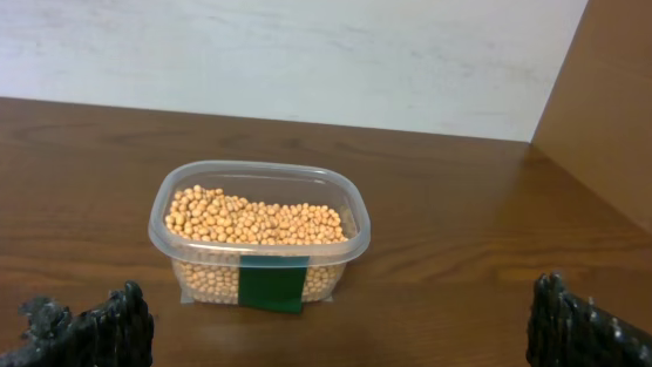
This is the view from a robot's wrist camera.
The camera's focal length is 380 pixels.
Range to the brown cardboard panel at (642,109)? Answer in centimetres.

49.7 centimetres

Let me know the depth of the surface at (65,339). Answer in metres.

0.070 metres

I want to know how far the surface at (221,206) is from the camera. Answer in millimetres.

311 millimetres

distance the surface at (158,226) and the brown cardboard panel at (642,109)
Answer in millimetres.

600 millimetres

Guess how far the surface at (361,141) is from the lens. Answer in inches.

23.4 inches

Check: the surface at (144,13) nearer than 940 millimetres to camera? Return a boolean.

true

